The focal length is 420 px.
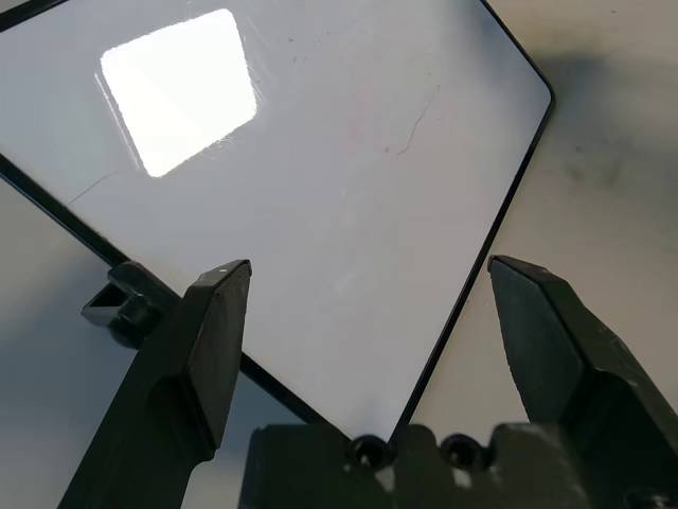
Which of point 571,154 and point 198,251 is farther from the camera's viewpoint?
point 571,154

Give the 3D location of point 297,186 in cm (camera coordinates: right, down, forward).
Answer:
(-1.1, -1.8, 10.5)

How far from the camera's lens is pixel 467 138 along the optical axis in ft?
0.483

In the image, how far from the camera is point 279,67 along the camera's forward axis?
0.110 m

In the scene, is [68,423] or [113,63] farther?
[68,423]

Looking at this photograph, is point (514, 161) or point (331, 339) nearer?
point (331, 339)

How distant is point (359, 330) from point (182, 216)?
4.9 cm

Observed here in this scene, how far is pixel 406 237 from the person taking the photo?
121 millimetres

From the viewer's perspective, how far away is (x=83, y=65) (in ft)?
0.277

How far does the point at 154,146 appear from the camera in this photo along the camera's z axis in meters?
0.088

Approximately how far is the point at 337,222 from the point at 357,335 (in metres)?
0.029

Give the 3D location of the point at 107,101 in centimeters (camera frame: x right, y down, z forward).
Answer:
(-4.8, -3.2, 8.5)

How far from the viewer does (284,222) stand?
101mm

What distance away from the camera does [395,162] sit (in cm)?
12.5

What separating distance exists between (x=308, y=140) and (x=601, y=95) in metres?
0.172

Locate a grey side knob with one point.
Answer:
[120, 303]

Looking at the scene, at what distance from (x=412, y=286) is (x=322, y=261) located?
0.029m

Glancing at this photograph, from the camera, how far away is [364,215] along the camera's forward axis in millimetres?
114
